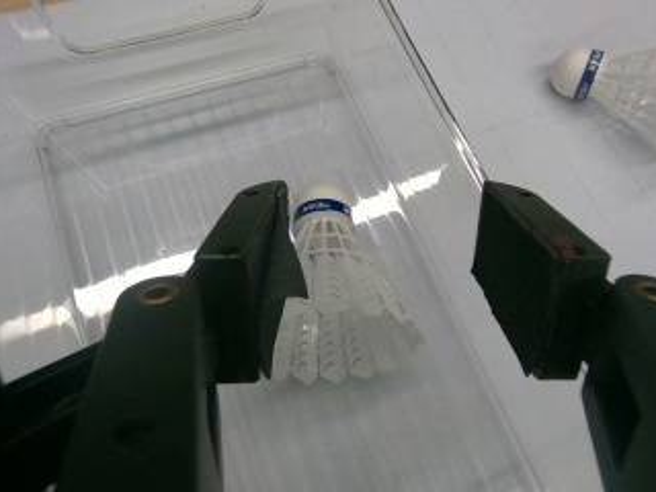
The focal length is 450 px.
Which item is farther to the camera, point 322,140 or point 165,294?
point 322,140

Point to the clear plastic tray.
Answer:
(130,175)

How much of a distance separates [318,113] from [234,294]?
10.29 inches

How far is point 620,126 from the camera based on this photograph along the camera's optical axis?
318mm

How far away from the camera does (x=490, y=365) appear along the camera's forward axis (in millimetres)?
260

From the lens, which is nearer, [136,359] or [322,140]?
[136,359]

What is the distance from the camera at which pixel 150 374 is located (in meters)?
0.062

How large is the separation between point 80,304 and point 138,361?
8.77 inches

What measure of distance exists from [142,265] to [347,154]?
0.148 meters

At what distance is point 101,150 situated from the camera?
0.291m

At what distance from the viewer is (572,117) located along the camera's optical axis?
1.052 ft

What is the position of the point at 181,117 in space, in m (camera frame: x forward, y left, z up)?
(0.306, 0.098, 0.086)

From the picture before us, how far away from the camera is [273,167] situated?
298 mm

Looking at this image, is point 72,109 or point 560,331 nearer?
point 560,331

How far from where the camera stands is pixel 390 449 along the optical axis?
24.3cm

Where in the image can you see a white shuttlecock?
[337,298]

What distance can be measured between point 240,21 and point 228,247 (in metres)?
0.309

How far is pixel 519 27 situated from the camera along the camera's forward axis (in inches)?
13.95

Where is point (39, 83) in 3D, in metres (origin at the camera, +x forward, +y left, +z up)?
(0.306, 0.189, 0.108)
